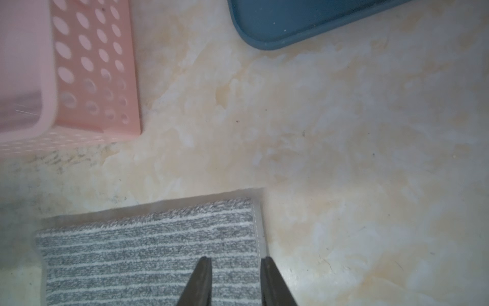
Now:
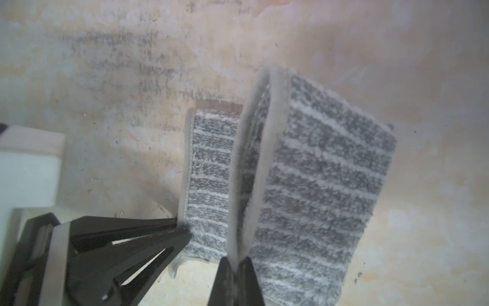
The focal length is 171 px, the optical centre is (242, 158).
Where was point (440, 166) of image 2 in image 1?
[252, 232]
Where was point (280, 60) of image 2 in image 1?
[125, 189]
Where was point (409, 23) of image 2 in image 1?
[193, 143]
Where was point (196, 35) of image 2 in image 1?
[68, 187]
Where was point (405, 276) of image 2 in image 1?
out of view
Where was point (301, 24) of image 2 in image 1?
[131, 162]
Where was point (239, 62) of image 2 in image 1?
[100, 198]
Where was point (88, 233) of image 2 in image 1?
moved
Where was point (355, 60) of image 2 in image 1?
[171, 175]
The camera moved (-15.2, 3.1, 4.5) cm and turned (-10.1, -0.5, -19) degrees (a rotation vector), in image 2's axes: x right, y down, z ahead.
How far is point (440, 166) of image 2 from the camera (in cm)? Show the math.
Same point in image 1: (252, 232)
Lens distortion: small, but non-square pixels can throw off triangulation
Estimated depth ≈ 12.6 cm
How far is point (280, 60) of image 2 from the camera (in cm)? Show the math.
Same point in image 1: (125, 189)
Lens distortion: small, but non-square pixels can throw off triangulation
Estimated depth ≈ 13.8 cm
